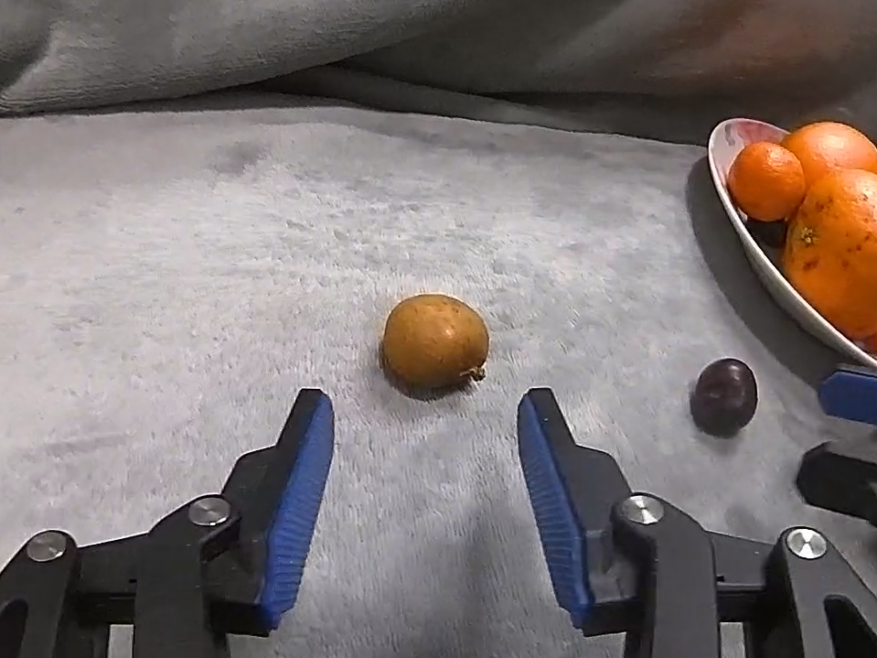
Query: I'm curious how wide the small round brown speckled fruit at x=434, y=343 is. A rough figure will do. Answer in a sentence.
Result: For the small round brown speckled fruit at x=434, y=343, the width is 3 centimetres.
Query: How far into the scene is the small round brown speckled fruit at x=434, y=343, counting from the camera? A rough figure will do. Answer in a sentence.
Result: The photo places the small round brown speckled fruit at x=434, y=343 at a depth of 15 centimetres.
